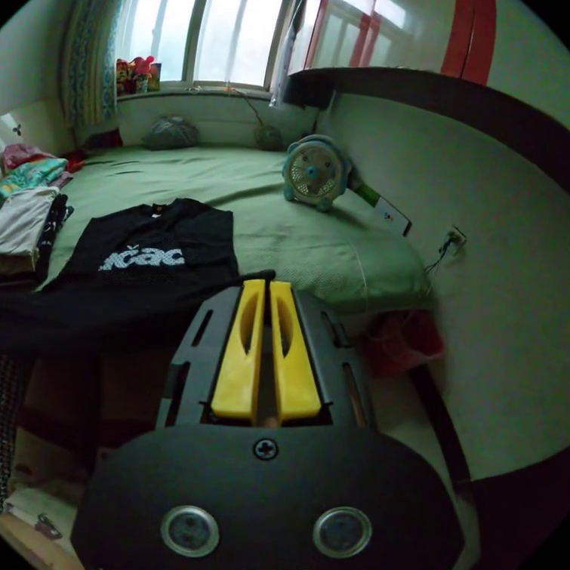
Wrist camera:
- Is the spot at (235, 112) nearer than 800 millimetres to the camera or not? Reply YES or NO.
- NO
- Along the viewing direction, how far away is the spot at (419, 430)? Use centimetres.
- Estimated at 87.2 centimetres.
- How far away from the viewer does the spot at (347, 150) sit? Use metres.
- Somewhere near 1.435 metres.
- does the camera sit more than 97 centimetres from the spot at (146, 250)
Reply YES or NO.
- NO
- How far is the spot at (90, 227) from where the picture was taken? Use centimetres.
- About 55.5 centimetres.
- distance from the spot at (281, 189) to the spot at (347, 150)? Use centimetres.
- Estimated: 86.8 centimetres.
